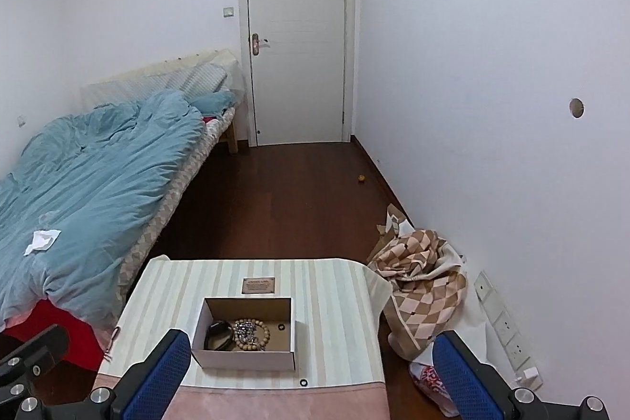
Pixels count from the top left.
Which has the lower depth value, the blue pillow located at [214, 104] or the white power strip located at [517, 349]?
the white power strip

